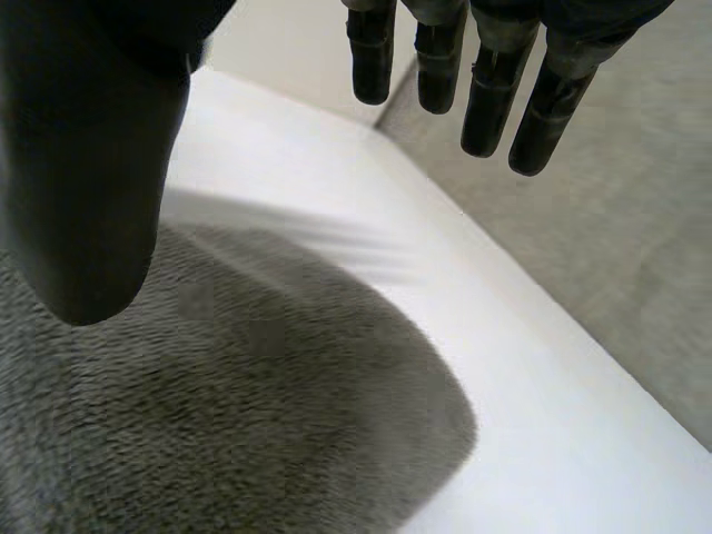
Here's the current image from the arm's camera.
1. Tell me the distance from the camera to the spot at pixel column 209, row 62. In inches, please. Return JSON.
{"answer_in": 27.5}
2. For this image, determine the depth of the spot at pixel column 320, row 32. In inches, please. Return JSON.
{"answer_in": 29.9}
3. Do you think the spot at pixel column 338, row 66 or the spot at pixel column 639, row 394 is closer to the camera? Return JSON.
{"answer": "spot at pixel column 639, row 394"}
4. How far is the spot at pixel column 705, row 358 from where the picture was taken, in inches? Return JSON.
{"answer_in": 21.3}
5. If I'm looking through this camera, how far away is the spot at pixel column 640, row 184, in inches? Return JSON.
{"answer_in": 23.7}
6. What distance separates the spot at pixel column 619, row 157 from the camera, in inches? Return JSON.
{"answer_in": 24.5}
